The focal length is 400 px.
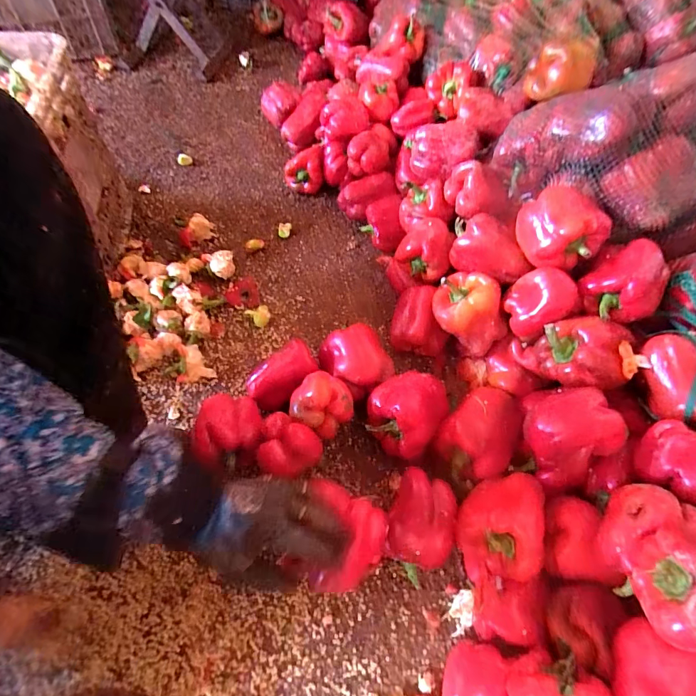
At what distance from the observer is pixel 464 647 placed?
0.44 metres

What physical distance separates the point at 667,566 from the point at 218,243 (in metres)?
0.81

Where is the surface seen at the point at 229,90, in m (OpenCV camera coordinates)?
(-0.346, -0.751, 1.164)

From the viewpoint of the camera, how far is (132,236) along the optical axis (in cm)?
79.9

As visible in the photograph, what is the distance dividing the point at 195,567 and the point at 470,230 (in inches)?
23.09

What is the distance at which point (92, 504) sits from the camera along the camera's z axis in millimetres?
353

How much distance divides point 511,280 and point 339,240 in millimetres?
363

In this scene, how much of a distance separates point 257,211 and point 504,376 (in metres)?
0.60

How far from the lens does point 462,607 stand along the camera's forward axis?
48.3 centimetres

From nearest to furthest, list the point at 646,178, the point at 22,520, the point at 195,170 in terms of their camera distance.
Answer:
the point at 22,520
the point at 646,178
the point at 195,170

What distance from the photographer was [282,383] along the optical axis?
0.57 meters

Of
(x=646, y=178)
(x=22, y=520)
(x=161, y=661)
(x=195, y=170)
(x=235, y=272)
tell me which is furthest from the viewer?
(x=195, y=170)

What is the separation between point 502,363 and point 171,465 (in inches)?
18.59

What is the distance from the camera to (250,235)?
81.1 cm

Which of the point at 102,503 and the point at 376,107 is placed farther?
the point at 376,107

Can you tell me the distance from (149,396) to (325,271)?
0.38 metres

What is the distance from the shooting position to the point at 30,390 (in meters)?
0.34

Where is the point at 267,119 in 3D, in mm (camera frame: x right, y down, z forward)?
(-206, -582, 1018)

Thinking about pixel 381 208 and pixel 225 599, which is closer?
pixel 225 599

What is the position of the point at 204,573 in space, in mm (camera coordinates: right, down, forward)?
(-177, 278, 493)

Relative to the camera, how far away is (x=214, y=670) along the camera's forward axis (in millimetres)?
445

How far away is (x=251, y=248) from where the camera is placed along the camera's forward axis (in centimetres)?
78.8
